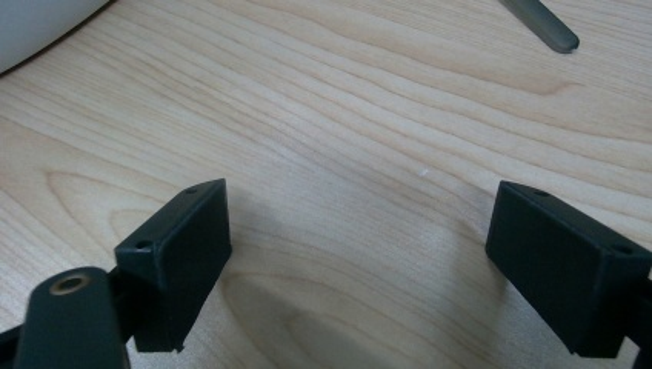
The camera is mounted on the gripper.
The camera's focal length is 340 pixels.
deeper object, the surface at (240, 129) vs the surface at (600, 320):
The surface at (240, 129).
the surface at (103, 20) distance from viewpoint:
158 mm.
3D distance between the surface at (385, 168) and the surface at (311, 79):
50 mm.
